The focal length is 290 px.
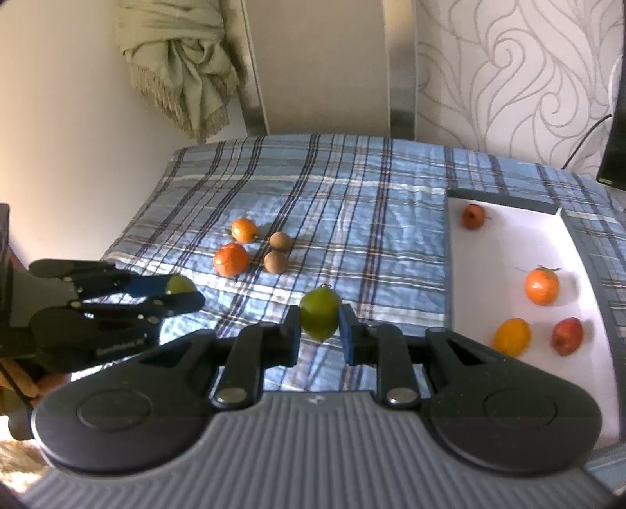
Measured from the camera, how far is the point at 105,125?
17.36 inches

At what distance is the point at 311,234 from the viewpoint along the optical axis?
35.9 centimetres

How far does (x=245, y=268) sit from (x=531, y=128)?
65.0cm

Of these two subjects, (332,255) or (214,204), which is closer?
(332,255)

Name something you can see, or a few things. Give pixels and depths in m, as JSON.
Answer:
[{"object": "white floor", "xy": [505, 243], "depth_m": 0.298}, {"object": "yellow-orange fruit", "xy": [511, 337], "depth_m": 0.184}]

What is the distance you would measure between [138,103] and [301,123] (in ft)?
1.24

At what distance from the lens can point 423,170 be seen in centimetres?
44.1

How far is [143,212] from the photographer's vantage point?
0.48m

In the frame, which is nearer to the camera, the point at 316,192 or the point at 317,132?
the point at 316,192

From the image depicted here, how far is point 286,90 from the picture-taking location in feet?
1.89

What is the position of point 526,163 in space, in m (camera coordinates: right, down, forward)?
(0.388, -0.143, 0.424)

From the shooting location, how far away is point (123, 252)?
376 millimetres

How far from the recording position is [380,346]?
8.0cm

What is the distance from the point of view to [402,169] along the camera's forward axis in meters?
0.45

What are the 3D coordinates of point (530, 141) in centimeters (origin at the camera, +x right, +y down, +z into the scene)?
(48.7, -22.8, 50.5)

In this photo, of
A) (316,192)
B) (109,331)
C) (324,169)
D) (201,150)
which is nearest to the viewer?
(109,331)

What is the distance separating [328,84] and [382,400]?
1.987 feet

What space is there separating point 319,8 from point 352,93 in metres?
0.20
